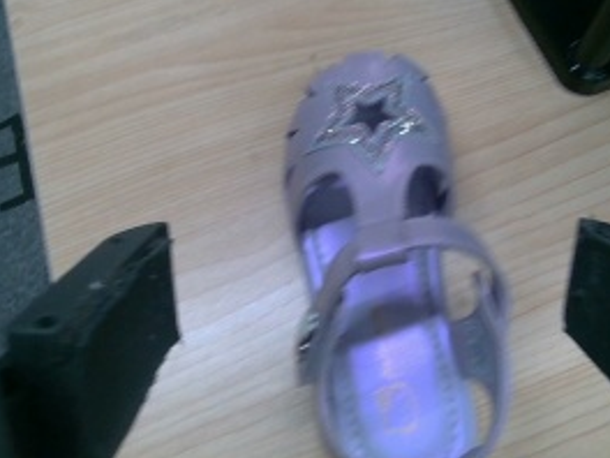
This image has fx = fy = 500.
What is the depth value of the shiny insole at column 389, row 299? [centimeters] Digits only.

20.0

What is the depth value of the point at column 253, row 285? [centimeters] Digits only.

21.7

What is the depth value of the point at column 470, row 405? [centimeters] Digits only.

18.8

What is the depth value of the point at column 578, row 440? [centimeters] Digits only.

18.4

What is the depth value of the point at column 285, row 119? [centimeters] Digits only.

24.1

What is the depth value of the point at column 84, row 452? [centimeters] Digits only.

6.7

